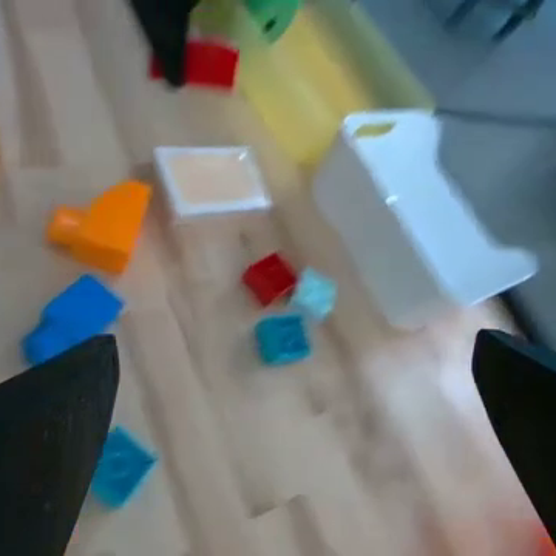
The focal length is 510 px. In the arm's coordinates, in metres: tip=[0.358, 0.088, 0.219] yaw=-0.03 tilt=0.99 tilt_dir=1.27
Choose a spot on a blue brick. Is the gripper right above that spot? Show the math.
Blue brick: pixel (128, 461)
Going straight down, the gripper lands at: (127, 511)
Error right in the picture ≈ -0.006 m
Error up in the picture ≈ 0.023 m
Picture right, in the arm's axes = (cos(yaw), sin(yaw)) = (cos(-0.03), sin(-0.03)) = (1.000, -0.030)
Picture up, in the arm's axes = (-sin(yaw), cos(yaw)) = (0.030, 1.000)
Move = error right · picture right + error up · picture up = -0.006 · (1.000, -0.030) + 0.023 · (0.030, 1.000) = (-0.005, 0.023) m
Target = tip + move = (0.358, 0.088) + (-0.005, 0.023) = (0.353, 0.111) m
Length of the move = √((-0.005)² + 0.023²) = 0.024 m
Lined up (within 0.02 m)? 0.024 ≥ 0.02, so no
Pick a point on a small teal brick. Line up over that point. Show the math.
Small teal brick: pixel (283, 348)
Going straight down, the gripper lands at: (127, 511)
Error right in the picture ≈ 0.095 m
Error up in the picture ≈ 0.114 m
Picture right, in the arm's axes = (cos(yaw), sin(yaw)) = (cos(-0.03), sin(-0.03)) = (1.000, -0.030)
Picture up, in the arm's axes = (-sin(yaw), cos(yaw)) = (0.030, 1.000)
Move = error right · picture right + error up · picture up = 0.095 · (1.000, -0.030) + 0.114 · (0.030, 1.000) = (0.098, 0.111) m
Target = tip + move = (0.358, 0.088) + (0.098, 0.111) = (0.456, 0.199) m
Length of the move = √(0.098² + 0.111²) = 0.148 m
Lined up before moving (within 0.02 m)? 0.148 ≥ 0.02, so no
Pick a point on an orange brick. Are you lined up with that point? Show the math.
Orange brick: pixel (98, 232)
Going straight down, the gripper lands at: (127, 511)
Error right in the picture ≈ -0.049 m
Error up in the picture ≈ 0.164 m
Picture right, in the arm's axes = (cos(yaw), sin(yaw)) = (cos(-0.03), sin(-0.03)) = (1.000, -0.030)
Picture up, in the arm's axes = (-sin(yaw), cos(yaw)) = (0.030, 1.000)
Move = error right · picture right + error up · picture up = -0.049 · (1.000, -0.030) + 0.164 · (0.030, 1.000) = (-0.044, 0.165) m
Target = tip + move = (0.358, 0.088) + (-0.044, 0.165) = (0.314, 0.253) m
Length of the move = √((-0.044)² + 0.165²) = 0.171 m
Lined up (within 0.02 m)? 0.171 ≥ 0.02, so no
